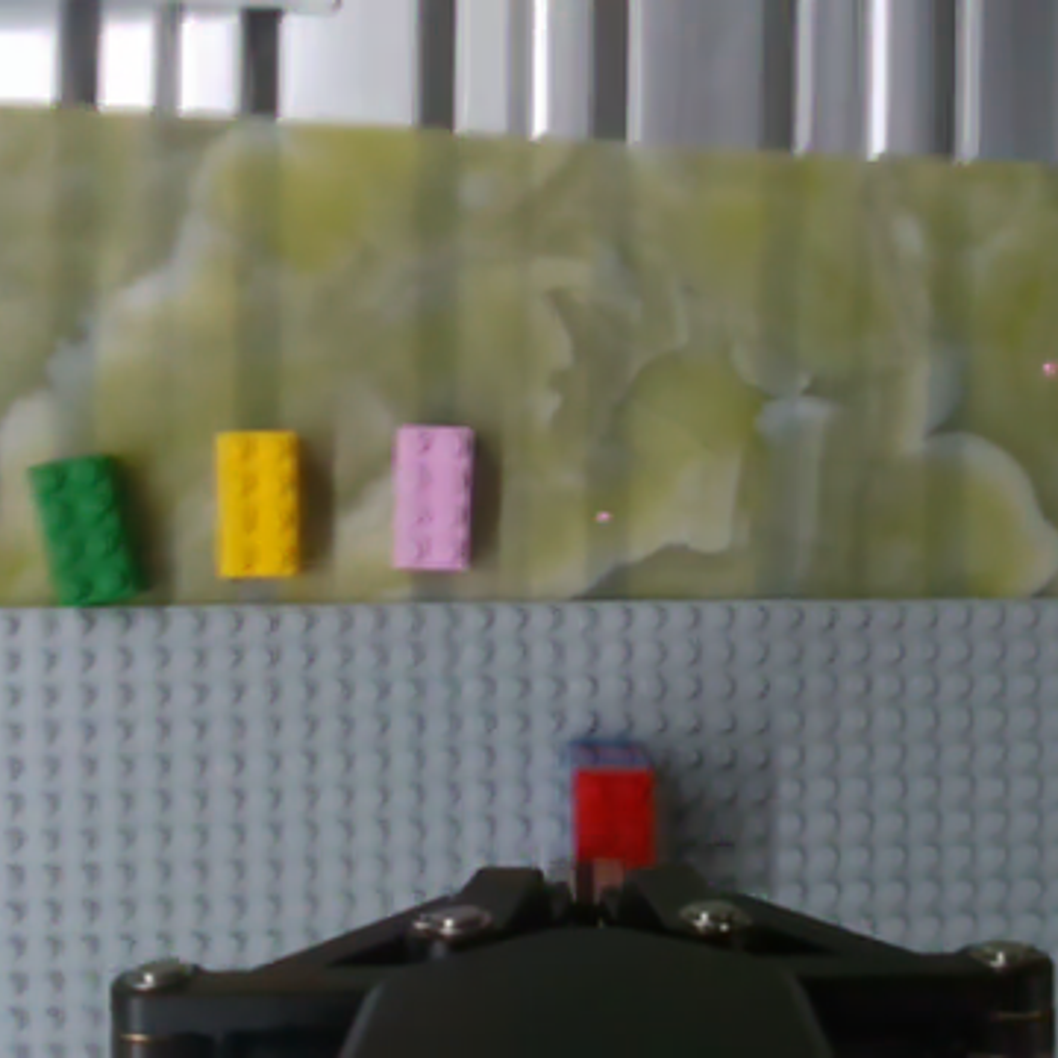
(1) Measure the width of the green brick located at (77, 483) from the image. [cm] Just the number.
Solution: 1.6
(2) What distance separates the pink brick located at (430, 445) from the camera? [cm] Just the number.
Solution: 29.1
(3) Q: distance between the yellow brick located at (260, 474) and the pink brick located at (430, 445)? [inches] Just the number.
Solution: 1.5
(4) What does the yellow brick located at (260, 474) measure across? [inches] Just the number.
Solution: 0.7
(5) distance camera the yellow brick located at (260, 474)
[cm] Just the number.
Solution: 28.8
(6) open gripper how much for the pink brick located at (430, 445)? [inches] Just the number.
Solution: 0.7
